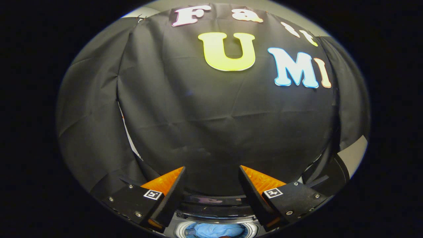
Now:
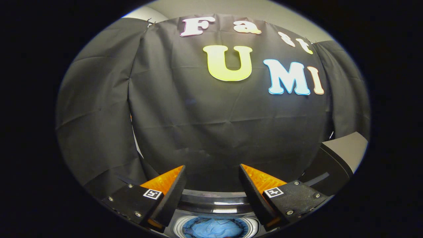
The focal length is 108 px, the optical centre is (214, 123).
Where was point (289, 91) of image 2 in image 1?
[297, 83]
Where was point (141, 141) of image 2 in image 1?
[136, 142]
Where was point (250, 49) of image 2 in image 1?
[252, 37]
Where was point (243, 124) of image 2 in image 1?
[246, 120]
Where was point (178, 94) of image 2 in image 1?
[172, 88]
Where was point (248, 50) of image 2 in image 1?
[249, 37]
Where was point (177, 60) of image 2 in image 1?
[169, 51]
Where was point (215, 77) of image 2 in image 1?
[213, 67]
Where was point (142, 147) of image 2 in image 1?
[138, 148]
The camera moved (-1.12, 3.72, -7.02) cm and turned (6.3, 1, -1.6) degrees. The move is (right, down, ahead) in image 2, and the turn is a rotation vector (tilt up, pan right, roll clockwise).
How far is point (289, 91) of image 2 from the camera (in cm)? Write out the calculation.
In image 1: (297, 83)
Lens distortion: too large to triangulate
Estimated depth: about 57.8 cm
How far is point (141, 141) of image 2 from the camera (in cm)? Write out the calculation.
In image 1: (136, 142)
Lens distortion: too large to triangulate
Estimated depth: about 52.9 cm
